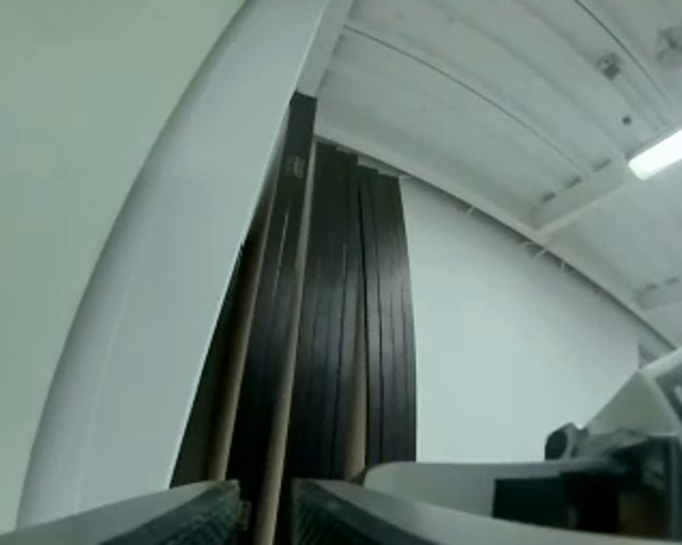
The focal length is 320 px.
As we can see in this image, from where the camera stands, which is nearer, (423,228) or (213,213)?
(213,213)

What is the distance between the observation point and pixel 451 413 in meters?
1.708

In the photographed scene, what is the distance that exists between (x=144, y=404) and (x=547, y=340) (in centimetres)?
273.7

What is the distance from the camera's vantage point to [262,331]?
557 mm

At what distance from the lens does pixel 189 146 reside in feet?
1.805

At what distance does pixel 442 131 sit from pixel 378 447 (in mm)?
1967

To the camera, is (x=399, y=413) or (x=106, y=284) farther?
(x=399, y=413)

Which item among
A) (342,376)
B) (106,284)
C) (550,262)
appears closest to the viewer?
(106,284)

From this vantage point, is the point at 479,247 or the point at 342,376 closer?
the point at 342,376

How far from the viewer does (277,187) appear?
66.2cm

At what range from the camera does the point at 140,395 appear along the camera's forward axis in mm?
382

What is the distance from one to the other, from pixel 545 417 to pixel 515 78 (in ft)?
7.025

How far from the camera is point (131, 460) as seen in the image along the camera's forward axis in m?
0.345

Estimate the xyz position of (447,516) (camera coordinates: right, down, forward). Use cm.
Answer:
(3.1, 6.1, 7.1)

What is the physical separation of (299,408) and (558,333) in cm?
258.5

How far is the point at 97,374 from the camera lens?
1.193ft

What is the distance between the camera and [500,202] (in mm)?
2369

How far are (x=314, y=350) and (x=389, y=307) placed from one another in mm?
235

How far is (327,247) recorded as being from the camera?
31.27 inches

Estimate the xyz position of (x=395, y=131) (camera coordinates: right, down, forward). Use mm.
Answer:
(372, -911, 2105)

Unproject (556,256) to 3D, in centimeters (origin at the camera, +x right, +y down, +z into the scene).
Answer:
(191.7, -18.2, 276.8)

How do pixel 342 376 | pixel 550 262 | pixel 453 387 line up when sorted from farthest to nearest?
pixel 550 262 > pixel 453 387 > pixel 342 376

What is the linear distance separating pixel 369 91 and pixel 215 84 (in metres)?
1.484
